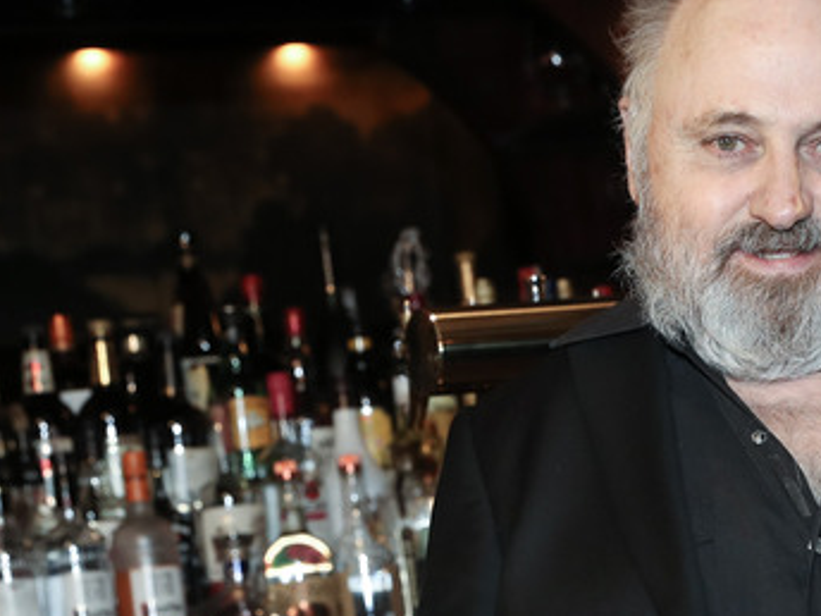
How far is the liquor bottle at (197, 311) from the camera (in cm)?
295.7
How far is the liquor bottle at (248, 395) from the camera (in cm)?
262.9
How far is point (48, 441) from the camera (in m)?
2.633
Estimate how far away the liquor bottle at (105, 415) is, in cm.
273.2
